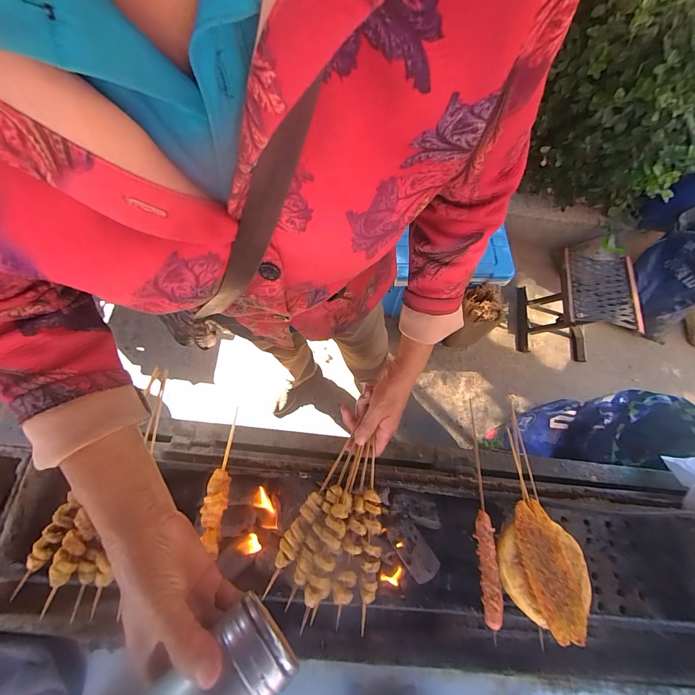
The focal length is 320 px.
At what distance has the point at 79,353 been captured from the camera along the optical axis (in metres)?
0.280

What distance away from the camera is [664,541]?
50.5 cm

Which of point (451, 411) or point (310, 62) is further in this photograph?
point (451, 411)

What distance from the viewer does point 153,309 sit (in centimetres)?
26.0

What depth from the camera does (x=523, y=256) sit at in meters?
1.452

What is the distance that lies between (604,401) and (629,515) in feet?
1.304

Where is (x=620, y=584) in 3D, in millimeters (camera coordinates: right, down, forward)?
(400, 347, 474)

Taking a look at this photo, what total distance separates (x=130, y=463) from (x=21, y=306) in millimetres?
147

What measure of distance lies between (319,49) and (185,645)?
1.035 ft

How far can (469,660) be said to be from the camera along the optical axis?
39.9 centimetres

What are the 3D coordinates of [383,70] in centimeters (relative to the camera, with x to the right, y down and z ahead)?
(1.8, -13.6, 15.8)

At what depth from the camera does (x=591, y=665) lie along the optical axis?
39.8 cm

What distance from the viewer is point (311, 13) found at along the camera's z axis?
10.4 cm

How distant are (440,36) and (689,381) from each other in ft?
5.600

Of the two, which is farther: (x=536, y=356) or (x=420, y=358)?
(x=536, y=356)

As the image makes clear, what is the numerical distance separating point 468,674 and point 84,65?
611mm

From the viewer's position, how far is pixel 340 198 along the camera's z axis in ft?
0.713

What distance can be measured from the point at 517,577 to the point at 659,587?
0.879 ft

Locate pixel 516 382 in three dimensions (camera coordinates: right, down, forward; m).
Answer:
(0.677, 0.142, 1.298)

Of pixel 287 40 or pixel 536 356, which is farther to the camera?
pixel 536 356

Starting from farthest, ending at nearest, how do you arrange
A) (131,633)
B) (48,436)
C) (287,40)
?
(48,436) → (131,633) → (287,40)

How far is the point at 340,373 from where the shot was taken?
1.301 m

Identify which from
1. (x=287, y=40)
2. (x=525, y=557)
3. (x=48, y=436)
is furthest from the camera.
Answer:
(x=525, y=557)
